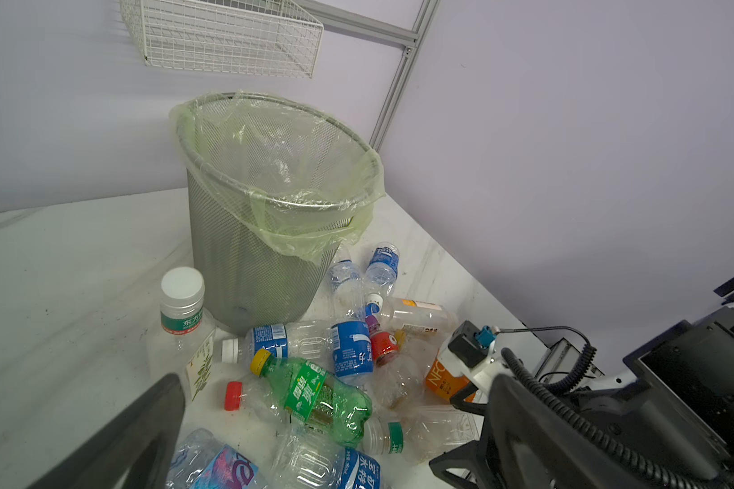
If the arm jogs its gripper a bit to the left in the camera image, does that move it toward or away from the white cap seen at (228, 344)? toward
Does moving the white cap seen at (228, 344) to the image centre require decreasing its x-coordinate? no
